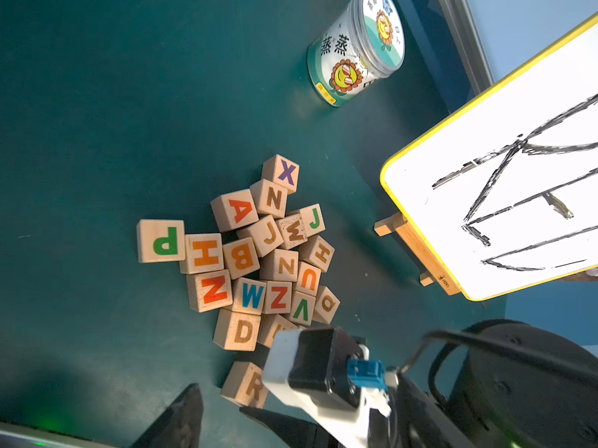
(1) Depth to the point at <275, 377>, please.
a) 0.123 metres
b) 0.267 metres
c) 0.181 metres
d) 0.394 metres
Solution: a)
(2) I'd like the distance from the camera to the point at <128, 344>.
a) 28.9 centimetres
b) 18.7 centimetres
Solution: b)
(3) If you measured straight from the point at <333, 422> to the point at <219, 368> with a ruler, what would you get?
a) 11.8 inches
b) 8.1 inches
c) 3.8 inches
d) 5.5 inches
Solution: d)
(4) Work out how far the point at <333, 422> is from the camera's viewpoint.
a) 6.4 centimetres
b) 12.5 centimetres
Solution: b)
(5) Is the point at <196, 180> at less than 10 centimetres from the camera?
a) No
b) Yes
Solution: a)
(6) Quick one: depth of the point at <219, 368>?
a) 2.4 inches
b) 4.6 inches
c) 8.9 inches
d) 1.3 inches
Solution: c)
